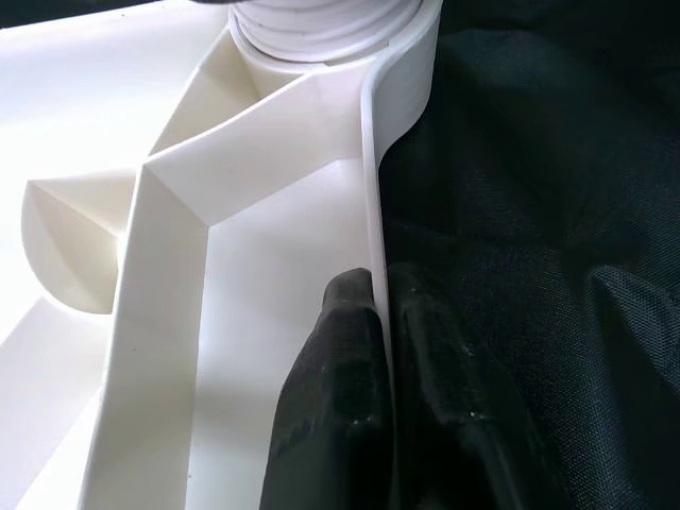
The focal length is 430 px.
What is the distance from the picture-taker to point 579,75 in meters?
0.14

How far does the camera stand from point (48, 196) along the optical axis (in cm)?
14.2

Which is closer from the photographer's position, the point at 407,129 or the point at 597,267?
the point at 597,267

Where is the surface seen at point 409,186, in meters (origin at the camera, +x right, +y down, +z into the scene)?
(0.021, -0.021, 0.135)

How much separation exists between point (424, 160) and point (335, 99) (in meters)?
0.04

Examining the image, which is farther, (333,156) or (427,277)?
(333,156)

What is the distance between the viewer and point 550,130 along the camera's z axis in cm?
13.4

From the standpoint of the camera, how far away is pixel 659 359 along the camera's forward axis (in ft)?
0.32

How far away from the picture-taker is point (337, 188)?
0.14 metres

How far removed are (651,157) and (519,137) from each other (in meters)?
0.04

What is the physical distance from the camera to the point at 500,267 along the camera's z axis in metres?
0.12

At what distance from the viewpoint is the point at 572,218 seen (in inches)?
4.69

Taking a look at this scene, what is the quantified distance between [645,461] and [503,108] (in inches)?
4.15

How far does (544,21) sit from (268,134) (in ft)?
0.36

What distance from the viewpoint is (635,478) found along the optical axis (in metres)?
0.09

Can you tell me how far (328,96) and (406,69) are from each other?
0.073 ft

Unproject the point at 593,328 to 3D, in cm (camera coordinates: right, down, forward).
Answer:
(6.0, 1.8, 10.4)

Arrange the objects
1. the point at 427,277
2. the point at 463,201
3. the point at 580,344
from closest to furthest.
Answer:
the point at 427,277, the point at 580,344, the point at 463,201

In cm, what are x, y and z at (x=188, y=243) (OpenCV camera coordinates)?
(-5.0, -0.3, 13.9)

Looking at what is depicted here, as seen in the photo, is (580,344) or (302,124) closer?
(580,344)

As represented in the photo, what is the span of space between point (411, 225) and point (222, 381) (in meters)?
0.07

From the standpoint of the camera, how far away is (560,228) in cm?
11.8

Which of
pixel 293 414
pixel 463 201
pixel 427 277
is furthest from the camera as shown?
pixel 463 201
